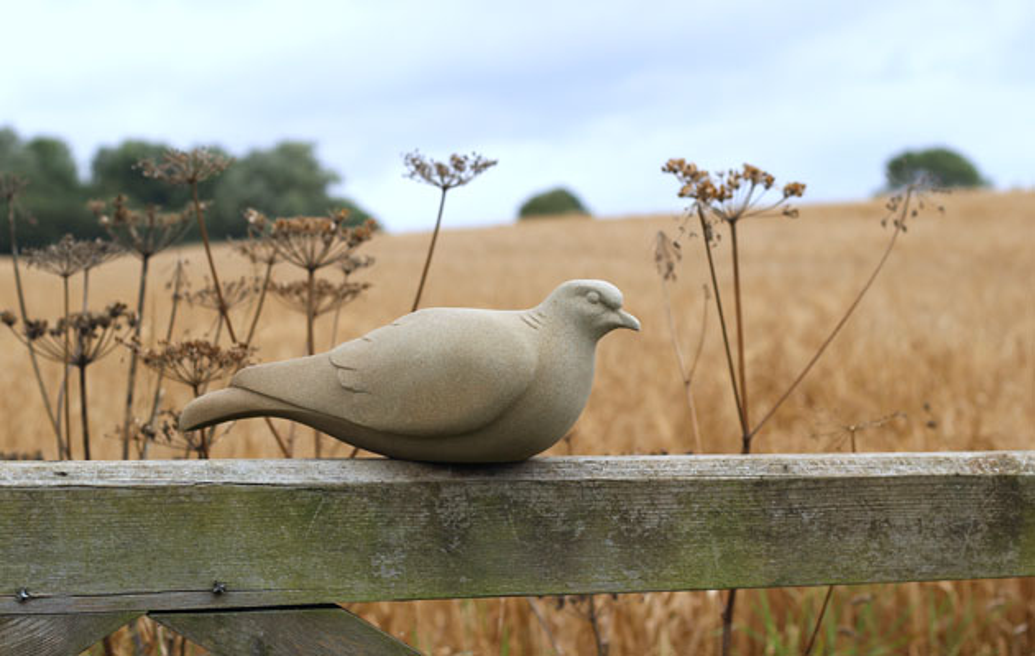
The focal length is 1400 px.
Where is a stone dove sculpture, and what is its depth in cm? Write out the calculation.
Position in the image: (439, 382)
Opposite edges: (179, 421), (636, 329)
Size in pixels = sqrt((636 - 179)**2 + (421 - 329)**2) = 466 px
Actual size ~ 31.2 cm
Depth = focal length * actual size / size in pixels = 1400 * 31.2 / 466 = 93.7 cm
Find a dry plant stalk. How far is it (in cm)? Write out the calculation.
Position in the image: (140, 244)
Opposite edges: (127, 457), (147, 207)
Size in pixels = sqrt((147 - 127)**2 + (457 - 207)**2) = 251 px
Actual size ~ 22.1 cm
Depth = focal length * actual size / size in pixels = 1400 * 22.1 / 251 = 123.3 cm
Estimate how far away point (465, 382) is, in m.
0.925
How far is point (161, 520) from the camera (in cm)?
93.2
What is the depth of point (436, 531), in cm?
95.5
